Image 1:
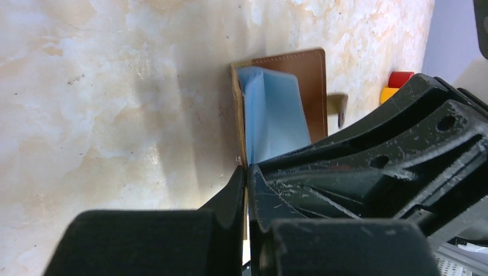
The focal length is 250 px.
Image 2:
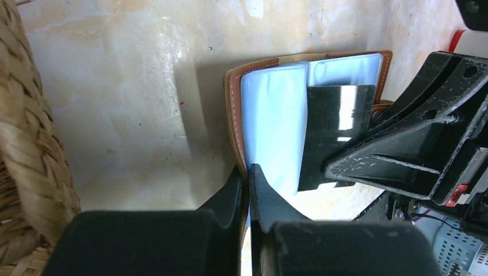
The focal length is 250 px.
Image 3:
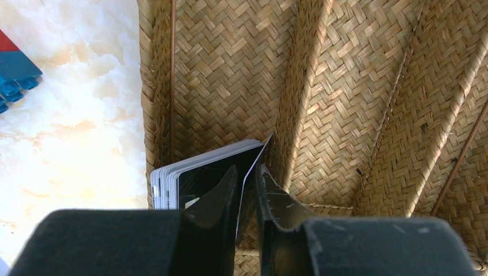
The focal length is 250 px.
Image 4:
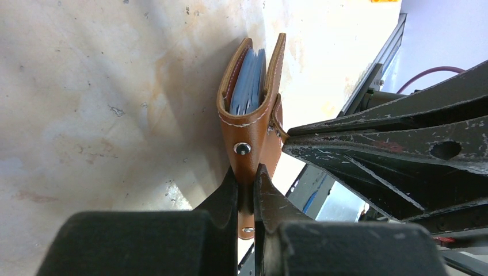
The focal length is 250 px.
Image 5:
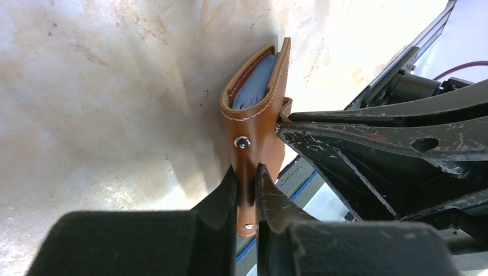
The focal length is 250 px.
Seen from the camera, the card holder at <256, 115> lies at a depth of 10.0 centimeters.
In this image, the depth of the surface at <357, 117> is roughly 13.4 centimeters.
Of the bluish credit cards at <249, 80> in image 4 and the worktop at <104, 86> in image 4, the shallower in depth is the worktop.
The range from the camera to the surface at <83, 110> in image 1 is 13.4 centimeters.
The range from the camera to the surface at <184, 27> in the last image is 10.2 centimeters.
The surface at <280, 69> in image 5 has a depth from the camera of 12.1 centimeters.
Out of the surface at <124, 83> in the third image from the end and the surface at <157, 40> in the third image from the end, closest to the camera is the surface at <157, 40> in the third image from the end.
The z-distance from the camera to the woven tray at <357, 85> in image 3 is 19.0 centimeters.
